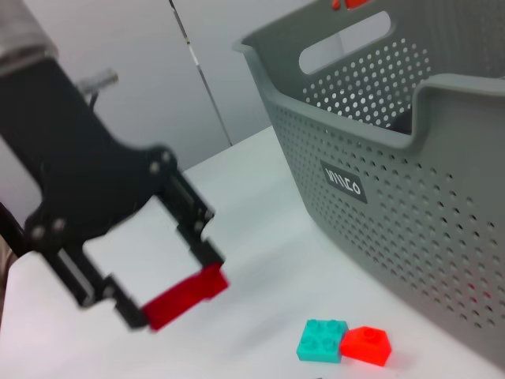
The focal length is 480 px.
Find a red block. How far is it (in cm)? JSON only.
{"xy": [365, 343], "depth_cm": 32.7}
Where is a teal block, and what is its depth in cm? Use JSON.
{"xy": [321, 337], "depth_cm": 35.0}
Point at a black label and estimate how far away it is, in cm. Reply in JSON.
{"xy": [346, 181], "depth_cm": 33.3}
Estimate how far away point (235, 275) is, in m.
0.466
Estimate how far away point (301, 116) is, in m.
0.330
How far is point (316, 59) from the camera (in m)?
0.811
